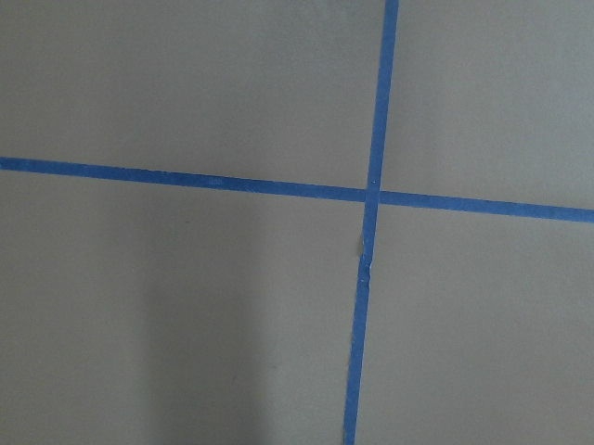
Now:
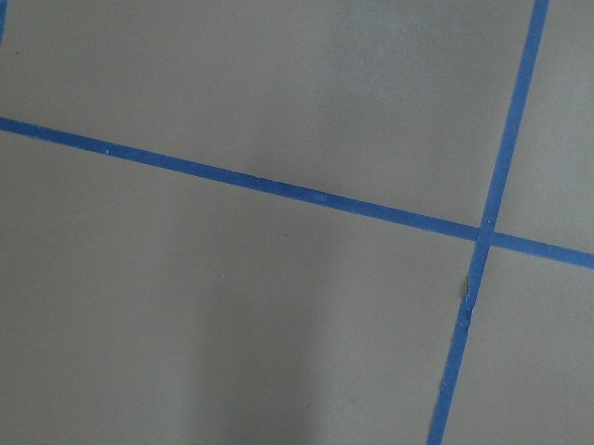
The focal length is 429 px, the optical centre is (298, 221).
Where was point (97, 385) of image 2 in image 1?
[28, 393]
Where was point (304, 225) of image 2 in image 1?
[204, 210]
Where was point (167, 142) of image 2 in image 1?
[57, 148]
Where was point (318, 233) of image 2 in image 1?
[218, 215]
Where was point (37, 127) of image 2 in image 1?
out of view
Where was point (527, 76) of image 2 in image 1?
[390, 42]
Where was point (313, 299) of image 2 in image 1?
[223, 279]
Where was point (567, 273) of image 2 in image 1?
[450, 219]
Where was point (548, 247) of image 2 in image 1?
[430, 198]
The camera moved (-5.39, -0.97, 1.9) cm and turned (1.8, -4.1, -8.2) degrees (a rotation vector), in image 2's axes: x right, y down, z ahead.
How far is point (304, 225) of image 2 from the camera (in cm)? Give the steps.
Match in image 1: (204, 210)
Lens distortion: small
Corrected for the turn = (204, 210) rotated by (-1.8, 4.1, 8.2) degrees = (237, 213)
Parallax in x = 237 - 304 = -67 px
Pixels from centre = 237 - 298 = -61 px
Depth = (focal length * move right - pixels from centre * move ahead) / parallax = (429 * (-5.39) - (-61) * 1.9) / (-67) = (-2312.31 - (-115.9)) / (-67) = -2196.41 / (-67) = 32.8 cm
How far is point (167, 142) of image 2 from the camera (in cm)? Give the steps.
Match in image 1: (57, 148)
Lens distortion: small
Corrected for the turn = (57, 148) rotated by (-1.8, 4.1, 8.2) degrees = (108, 134)
Parallax in x = 108 - 167 = -59 px
Pixels from centre = 108 - 298 = -190 px
Depth = (focal length * move right - pixels from centre * move ahead) / parallax = (429 * (-5.39) - (-190) * 1.9) / (-59) = (-2312.31 - (-361)) / (-59) = -1951.31 / (-59) = 33.1 cm
